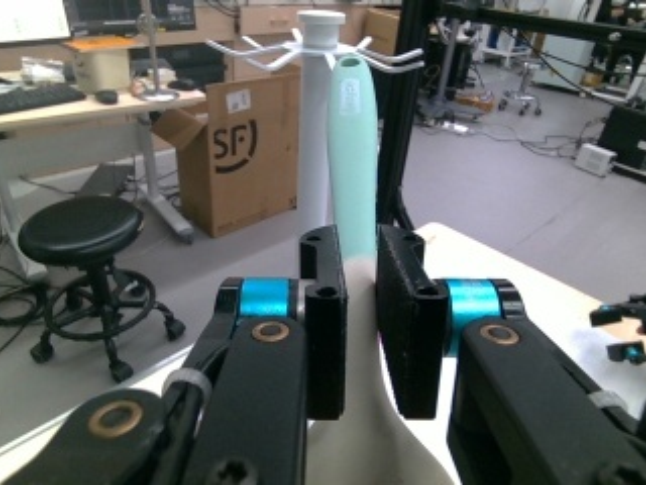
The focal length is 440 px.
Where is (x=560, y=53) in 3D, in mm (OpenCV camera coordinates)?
(2684, -2137, 4972)

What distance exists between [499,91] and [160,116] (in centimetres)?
386.4

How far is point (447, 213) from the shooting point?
8.016 ft

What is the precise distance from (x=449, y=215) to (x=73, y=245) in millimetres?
1869

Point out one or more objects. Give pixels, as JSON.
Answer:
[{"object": "utensil", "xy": [352, 152]}, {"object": "white rack", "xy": [321, 39]}]

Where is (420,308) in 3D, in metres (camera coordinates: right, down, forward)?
(0.017, 0.011, 0.076)

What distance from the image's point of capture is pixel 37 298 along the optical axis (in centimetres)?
152.5

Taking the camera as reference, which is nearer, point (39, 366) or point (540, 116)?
point (39, 366)

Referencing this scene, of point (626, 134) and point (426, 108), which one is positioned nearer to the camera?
point (626, 134)

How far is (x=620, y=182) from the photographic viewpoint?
298.6 centimetres

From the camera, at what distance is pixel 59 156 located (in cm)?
181.5

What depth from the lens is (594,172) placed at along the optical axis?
307.6 centimetres

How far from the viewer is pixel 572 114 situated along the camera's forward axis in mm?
4412

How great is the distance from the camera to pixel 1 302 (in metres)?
1.513

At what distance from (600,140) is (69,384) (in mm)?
3478

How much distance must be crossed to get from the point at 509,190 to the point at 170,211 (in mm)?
2004

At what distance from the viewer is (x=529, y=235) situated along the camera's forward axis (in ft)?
7.504

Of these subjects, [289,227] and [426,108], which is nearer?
[289,227]
